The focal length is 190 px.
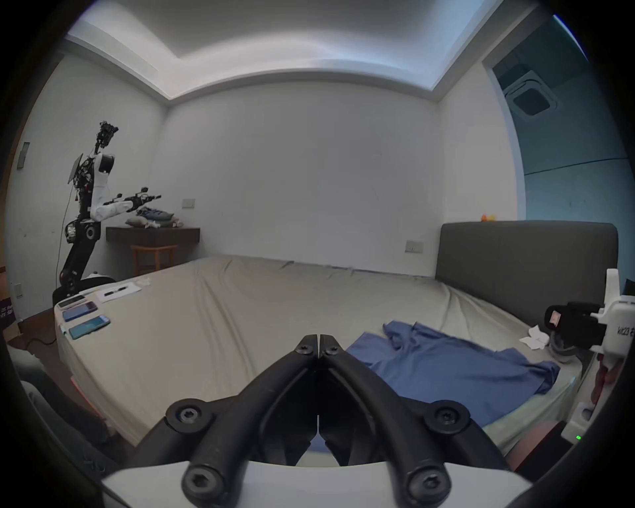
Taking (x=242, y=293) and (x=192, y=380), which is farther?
(x=242, y=293)

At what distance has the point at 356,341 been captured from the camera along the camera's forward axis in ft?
1.650

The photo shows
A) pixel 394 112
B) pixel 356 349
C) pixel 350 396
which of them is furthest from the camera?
pixel 394 112

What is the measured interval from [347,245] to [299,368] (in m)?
1.503

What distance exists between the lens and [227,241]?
1606 mm

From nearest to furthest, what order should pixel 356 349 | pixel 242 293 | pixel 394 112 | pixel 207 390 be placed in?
pixel 207 390 < pixel 356 349 < pixel 242 293 < pixel 394 112

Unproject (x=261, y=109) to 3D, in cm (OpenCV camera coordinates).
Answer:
(-55.0, -142.7, 143.2)

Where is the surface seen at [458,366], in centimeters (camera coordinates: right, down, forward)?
(37.4, 29.6, 35.1)

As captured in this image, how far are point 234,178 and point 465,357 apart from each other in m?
1.934

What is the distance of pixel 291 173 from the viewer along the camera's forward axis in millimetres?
1501

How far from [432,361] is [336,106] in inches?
76.96

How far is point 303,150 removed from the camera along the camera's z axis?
1471 millimetres

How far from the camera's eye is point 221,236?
160.4 centimetres

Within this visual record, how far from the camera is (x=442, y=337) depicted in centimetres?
48.6

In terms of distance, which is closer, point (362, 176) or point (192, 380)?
point (192, 380)

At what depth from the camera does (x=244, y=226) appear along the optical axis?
1.580 meters

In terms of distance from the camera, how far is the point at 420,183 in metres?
1.446

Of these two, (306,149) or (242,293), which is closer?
(242,293)

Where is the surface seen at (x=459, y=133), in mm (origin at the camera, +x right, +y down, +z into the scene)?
(1233, -1061, 1098)

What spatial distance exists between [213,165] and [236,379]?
1.860 metres

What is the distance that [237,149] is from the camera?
1495 mm

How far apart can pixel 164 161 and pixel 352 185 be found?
2.150 metres

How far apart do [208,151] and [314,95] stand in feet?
3.893
